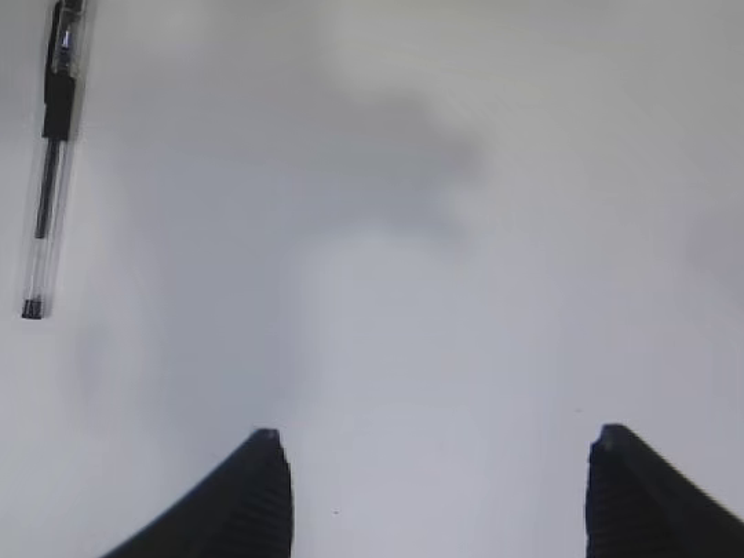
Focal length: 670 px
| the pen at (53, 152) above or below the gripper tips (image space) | above |
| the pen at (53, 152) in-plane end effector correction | 173 millimeters to the left; 7 millimeters up |
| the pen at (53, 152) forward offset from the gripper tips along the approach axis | 220 millimeters |
